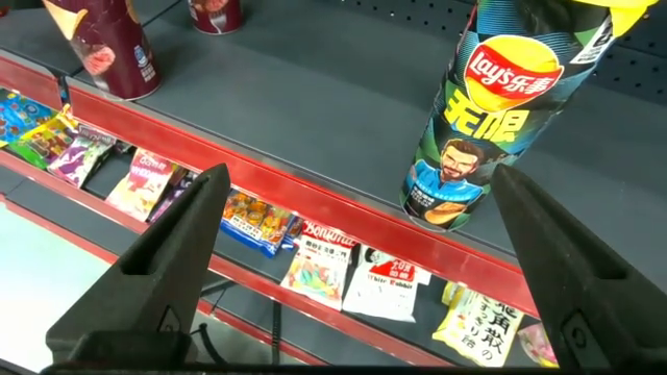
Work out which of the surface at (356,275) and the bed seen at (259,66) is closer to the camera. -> Not in frame.
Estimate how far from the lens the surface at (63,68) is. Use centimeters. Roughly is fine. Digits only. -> 39
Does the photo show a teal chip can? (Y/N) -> Y.
